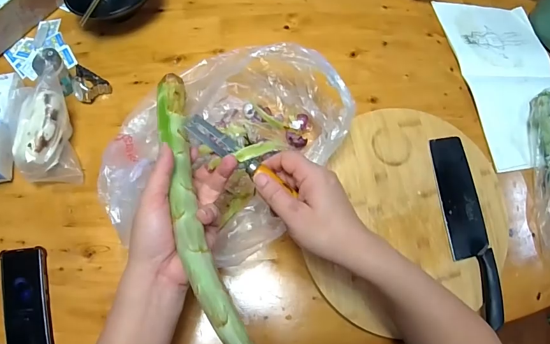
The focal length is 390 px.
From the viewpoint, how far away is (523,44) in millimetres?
666

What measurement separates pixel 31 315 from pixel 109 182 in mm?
227

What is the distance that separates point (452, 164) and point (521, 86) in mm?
262

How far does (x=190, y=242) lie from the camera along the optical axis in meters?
0.326

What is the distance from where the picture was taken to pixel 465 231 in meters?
0.505

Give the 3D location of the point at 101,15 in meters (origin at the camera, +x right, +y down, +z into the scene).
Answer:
(-0.302, -0.279, 0.607)

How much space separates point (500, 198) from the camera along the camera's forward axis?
540mm

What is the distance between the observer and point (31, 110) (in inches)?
18.87

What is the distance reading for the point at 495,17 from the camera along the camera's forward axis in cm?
69.3

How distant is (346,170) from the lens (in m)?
0.535

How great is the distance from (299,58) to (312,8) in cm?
22.4

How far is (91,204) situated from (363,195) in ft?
1.230

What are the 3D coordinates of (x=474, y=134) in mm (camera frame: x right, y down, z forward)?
(333, -57, 588)

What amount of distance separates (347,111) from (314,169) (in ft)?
0.364

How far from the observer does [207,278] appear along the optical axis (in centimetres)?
30.9

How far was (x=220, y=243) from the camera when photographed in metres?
0.451

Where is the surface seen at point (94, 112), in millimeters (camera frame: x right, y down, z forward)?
(-280, -92, 562)

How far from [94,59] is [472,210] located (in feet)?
2.120
